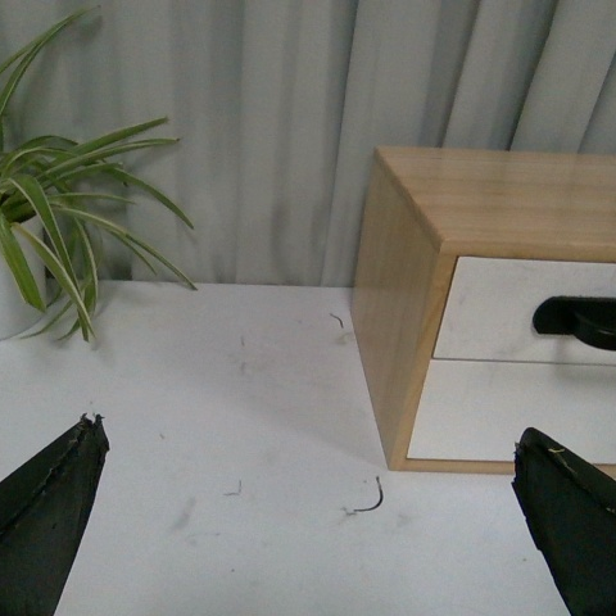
Compared with the fingertips, the drawer near column 494, row 309 sits off to the side by 15 cm to the right.
Depth-wise, along the approach, the drawer near column 494, row 309 lies in front of the fingers by 22 cm.
